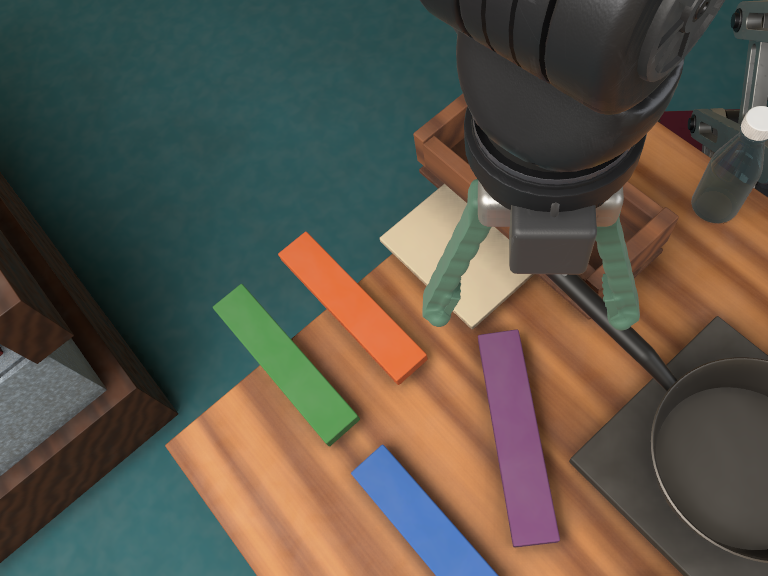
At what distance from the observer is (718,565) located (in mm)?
631

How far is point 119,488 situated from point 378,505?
109.8cm

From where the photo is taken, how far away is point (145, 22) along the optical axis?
2215mm

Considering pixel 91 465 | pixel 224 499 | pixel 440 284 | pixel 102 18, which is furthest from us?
pixel 102 18

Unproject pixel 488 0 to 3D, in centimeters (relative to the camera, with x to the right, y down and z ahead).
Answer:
(2.8, -7.8, 18.9)

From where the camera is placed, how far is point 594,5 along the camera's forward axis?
168 millimetres

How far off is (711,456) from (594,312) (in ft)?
0.579

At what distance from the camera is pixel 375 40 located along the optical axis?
205.1cm

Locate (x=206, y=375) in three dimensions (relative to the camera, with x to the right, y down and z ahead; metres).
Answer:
(-0.428, 0.211, 1.679)

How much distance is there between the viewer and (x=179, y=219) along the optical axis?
188.0 centimetres

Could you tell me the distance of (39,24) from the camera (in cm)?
227.9

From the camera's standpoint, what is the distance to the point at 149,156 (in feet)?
6.514

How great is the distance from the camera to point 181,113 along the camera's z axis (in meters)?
2.036

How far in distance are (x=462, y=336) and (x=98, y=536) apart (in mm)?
1168

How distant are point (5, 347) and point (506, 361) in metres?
0.947

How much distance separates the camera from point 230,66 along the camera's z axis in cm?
208.7

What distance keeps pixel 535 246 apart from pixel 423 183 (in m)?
1.572

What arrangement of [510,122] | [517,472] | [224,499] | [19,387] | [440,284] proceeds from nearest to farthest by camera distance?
[510,122] < [440,284] < [517,472] < [224,499] < [19,387]

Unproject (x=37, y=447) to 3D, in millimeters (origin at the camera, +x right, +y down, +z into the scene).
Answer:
(-708, 326, 1424)

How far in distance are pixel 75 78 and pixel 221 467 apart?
1806 mm

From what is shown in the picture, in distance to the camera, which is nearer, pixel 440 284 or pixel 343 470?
pixel 440 284

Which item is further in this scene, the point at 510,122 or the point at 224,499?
the point at 224,499

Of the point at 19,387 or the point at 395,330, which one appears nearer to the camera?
the point at 395,330
